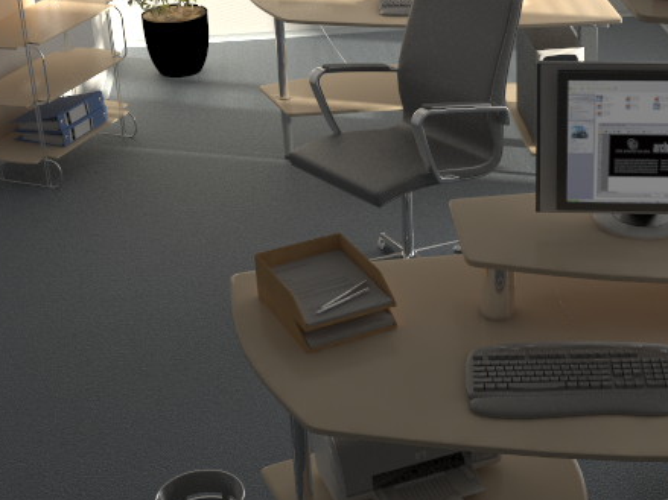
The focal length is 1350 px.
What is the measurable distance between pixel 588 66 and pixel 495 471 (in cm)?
105

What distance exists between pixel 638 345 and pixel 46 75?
10.8 feet

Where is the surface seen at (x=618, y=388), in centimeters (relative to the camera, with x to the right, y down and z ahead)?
(60, 29, 283)

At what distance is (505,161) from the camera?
5.75 metres

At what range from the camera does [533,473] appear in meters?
3.35

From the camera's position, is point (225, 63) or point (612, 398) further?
point (225, 63)

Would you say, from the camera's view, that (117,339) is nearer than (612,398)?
No

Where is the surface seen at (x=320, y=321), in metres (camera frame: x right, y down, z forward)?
(-0.03, 0.16, 3.05)

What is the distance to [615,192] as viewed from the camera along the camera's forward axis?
10.2 ft

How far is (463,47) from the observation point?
4.53m

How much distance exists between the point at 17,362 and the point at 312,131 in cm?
209

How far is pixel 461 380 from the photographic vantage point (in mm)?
2924

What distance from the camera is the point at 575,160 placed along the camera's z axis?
3089mm

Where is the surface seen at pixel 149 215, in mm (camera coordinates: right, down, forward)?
(-730, -143, 5485)

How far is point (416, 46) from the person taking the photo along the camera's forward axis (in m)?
4.70

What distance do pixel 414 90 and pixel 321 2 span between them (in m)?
0.92

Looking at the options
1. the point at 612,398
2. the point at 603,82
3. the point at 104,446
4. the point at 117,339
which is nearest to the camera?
the point at 612,398

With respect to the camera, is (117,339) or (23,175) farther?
(23,175)

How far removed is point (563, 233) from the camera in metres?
3.17

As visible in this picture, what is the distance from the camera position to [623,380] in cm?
284

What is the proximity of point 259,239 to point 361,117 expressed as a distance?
1.28m

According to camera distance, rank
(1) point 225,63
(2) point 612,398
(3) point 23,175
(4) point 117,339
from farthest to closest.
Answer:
(1) point 225,63 > (3) point 23,175 > (4) point 117,339 > (2) point 612,398

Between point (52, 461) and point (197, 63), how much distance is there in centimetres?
325
